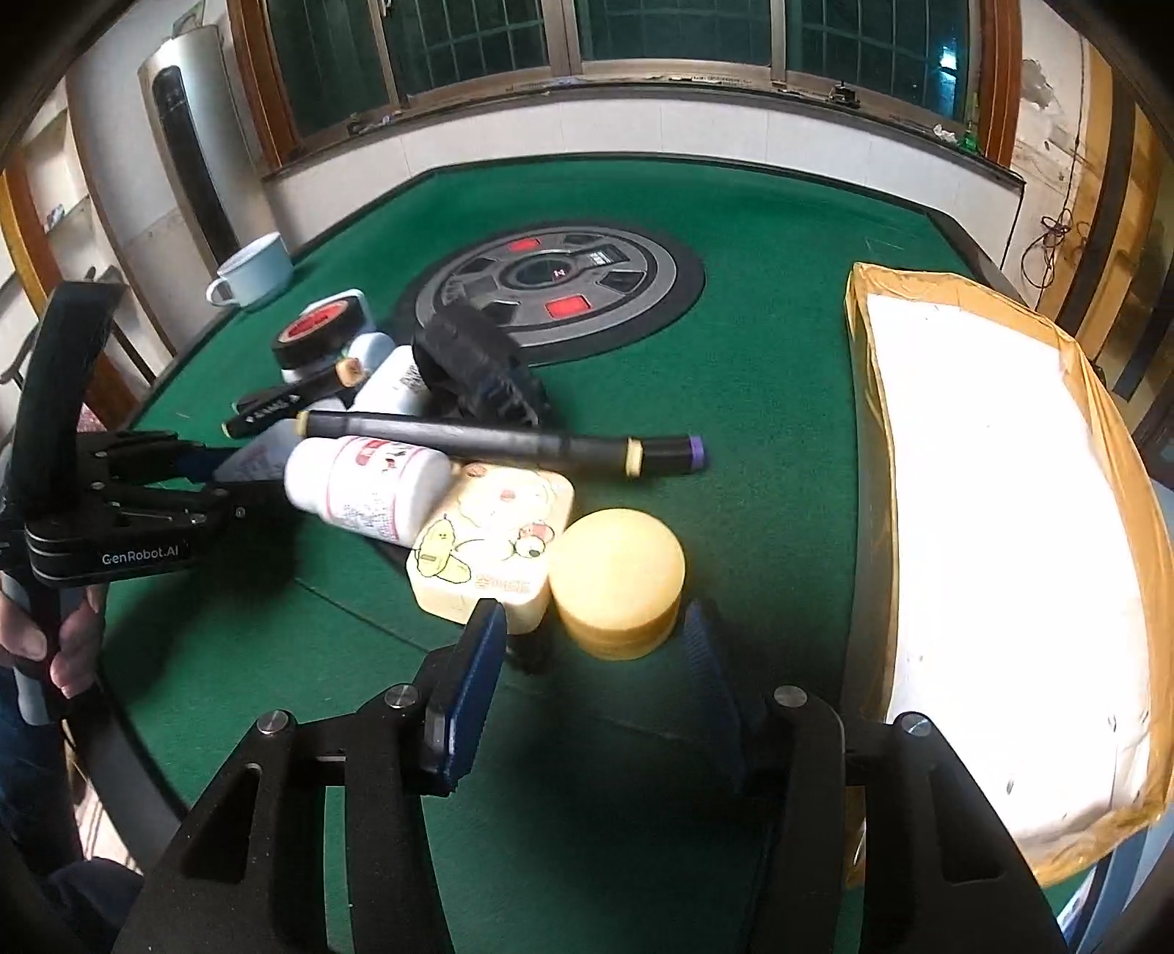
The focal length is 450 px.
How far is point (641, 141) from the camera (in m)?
0.97
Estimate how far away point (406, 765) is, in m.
0.06
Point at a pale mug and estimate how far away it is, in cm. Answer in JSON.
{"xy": [254, 272], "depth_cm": 32.7}
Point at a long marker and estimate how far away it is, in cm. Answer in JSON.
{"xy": [500, 441], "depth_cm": 16.0}
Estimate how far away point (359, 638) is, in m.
0.15
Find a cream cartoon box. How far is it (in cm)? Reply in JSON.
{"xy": [492, 544], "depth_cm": 14.1}
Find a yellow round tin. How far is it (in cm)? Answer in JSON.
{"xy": [617, 580], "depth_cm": 12.6}
